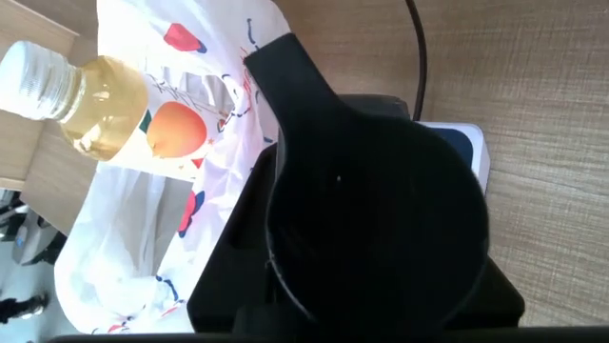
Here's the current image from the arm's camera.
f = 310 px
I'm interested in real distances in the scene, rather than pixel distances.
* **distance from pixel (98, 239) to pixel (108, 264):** 3.3 cm
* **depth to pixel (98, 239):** 34.1 cm
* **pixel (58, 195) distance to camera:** 48.5 cm
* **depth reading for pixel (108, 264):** 33.0 cm
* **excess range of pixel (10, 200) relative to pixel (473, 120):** 149.0 cm
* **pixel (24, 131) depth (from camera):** 56.2 cm
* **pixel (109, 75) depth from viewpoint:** 18.7 cm
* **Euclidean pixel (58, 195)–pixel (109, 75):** 41.4 cm
